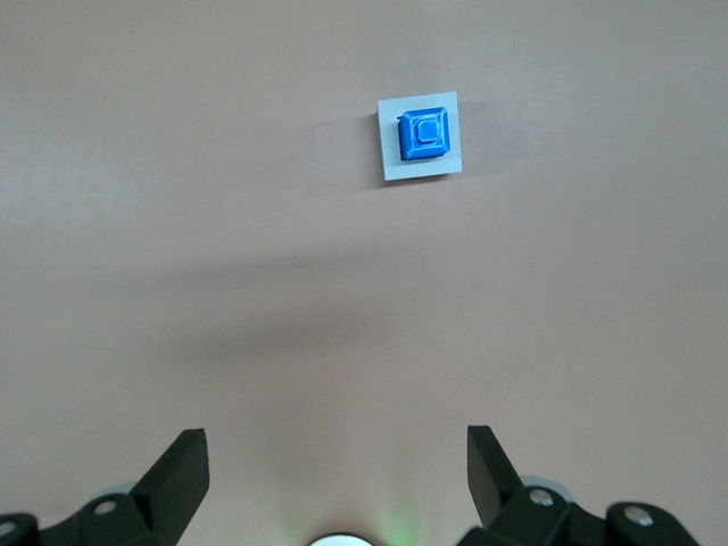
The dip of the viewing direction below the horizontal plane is 79 degrees.
